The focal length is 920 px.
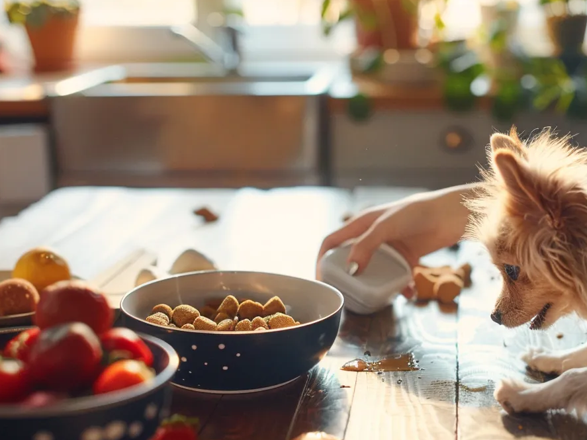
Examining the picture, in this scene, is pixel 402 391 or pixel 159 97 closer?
pixel 402 391

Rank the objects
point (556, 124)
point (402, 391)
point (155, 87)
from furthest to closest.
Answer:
1. point (155, 87)
2. point (556, 124)
3. point (402, 391)

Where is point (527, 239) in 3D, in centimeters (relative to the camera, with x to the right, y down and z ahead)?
(25, 2, 99)

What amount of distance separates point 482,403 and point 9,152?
2060 millimetres

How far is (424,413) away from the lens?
0.90 m

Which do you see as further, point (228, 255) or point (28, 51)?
point (28, 51)

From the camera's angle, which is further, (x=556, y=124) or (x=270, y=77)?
(x=270, y=77)

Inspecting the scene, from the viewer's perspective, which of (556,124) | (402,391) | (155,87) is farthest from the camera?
(155,87)

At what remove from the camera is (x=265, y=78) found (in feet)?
10.7

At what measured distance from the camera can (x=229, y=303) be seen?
1.04 meters

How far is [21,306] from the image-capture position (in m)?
1.12

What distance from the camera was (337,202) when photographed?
1.82 meters

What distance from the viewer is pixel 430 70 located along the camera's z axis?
275cm

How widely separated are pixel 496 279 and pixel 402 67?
1543 mm

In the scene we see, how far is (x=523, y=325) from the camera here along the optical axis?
1.12m

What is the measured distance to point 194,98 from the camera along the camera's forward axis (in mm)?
2702

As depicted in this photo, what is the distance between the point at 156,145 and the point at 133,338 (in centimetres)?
208

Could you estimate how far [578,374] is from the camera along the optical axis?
94cm

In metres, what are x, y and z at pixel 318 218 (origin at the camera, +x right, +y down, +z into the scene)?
(0.05, 0.00, 1.71)

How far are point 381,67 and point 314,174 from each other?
0.43 m

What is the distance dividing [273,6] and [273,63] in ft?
0.70

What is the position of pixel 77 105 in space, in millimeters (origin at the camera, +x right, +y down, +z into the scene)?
(-608, -326, 2720)

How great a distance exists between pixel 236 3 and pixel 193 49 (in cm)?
24
